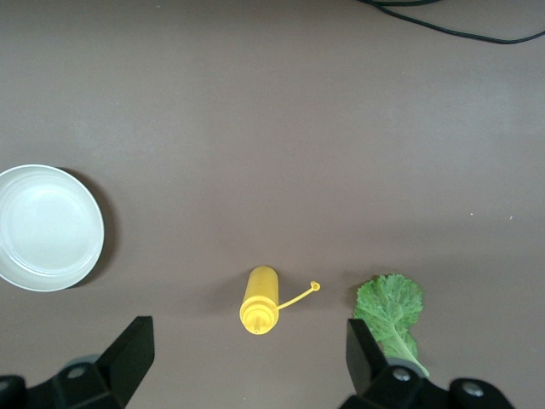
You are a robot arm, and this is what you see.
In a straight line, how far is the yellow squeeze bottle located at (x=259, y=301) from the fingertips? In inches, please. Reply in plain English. Measured at the fingertips, my distance to the yellow squeeze bottle located at (x=259, y=301) is 9.5 in.
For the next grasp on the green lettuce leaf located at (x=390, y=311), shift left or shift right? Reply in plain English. With respect to the fingers, the green lettuce leaf located at (x=390, y=311) is located on the right.
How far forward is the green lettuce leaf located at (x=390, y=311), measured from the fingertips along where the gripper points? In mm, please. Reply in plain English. Projected onto the approach axis, the distance from the fingertips to the green lettuce leaf located at (x=390, y=311) comes to 341 mm.
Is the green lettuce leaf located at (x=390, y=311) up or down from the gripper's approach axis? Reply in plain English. In the end effector's frame, the vertical direction toward the green lettuce leaf located at (x=390, y=311) is down.
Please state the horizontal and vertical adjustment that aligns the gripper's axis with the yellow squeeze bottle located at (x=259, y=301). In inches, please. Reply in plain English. The sideways and vertical offset from the gripper's axis to the yellow squeeze bottle located at (x=259, y=301) is 0.2 in to the left and 3.2 in down.
